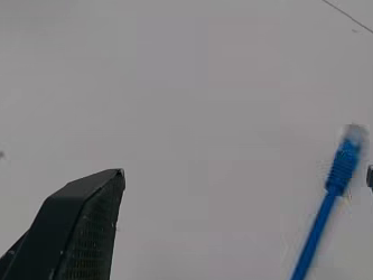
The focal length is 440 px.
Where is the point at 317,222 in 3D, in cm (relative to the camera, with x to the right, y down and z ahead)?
(6.0, 3.8, 19.9)

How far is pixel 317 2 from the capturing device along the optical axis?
302 millimetres

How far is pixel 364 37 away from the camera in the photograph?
0.934ft

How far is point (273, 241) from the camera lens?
0.636 ft

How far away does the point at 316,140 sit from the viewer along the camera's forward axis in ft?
0.75

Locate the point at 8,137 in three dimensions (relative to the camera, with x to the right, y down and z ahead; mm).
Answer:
(-88, -1, 222)

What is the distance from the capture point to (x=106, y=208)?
8.9 centimetres

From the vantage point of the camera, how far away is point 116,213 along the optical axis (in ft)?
0.32

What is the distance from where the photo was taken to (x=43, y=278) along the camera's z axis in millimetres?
62

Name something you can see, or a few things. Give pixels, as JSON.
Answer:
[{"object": "cable", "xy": [297, 266]}]

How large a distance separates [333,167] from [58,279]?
0.18 metres

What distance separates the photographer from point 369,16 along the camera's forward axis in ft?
0.98
